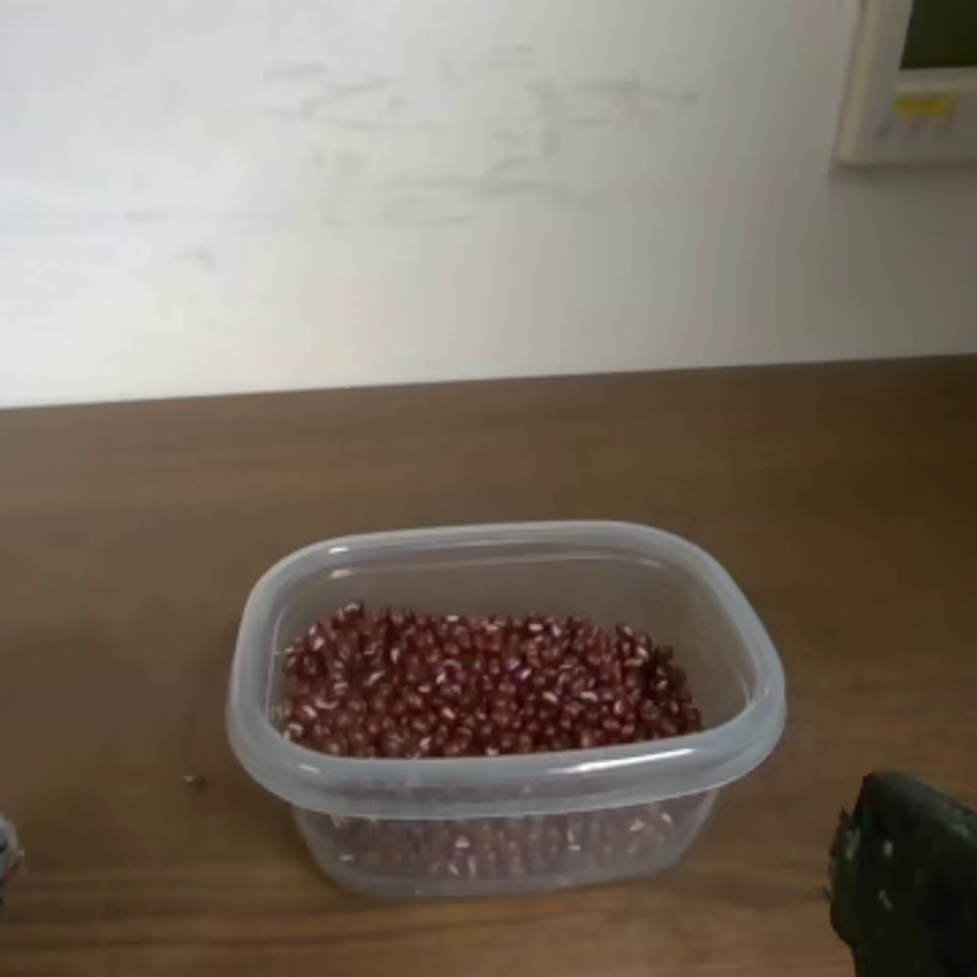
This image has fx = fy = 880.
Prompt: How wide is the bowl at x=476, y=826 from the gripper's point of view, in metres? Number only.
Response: 0.153

